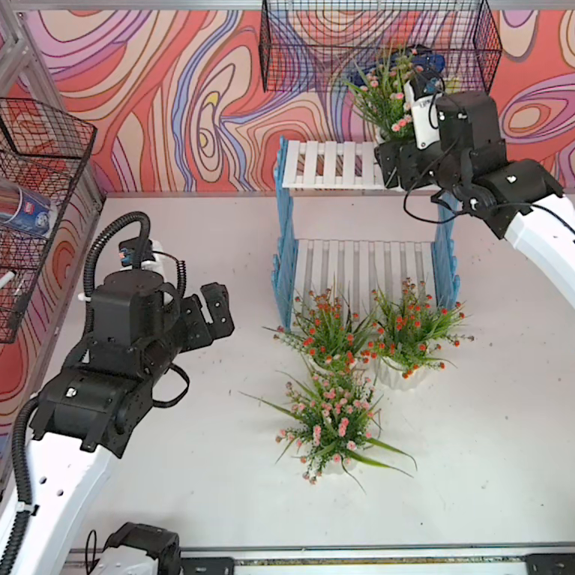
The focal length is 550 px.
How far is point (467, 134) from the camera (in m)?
0.60
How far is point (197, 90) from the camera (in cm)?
106.7
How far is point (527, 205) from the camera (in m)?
0.56
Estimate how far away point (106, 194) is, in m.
1.25
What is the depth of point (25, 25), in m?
0.94
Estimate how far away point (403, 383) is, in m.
0.91
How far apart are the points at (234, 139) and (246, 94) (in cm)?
10.9
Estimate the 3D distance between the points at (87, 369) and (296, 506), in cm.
42.8
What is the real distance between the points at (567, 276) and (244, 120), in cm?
76.7
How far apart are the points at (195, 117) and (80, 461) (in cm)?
80.1
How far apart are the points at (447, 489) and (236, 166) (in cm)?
76.7
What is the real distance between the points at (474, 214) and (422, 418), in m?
0.44
